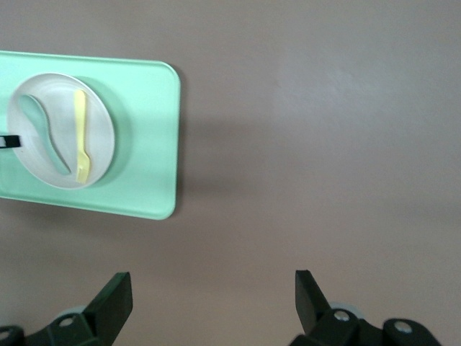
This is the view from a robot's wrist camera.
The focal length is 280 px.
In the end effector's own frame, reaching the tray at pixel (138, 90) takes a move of six inches left, six inches up and twelve inches forward.
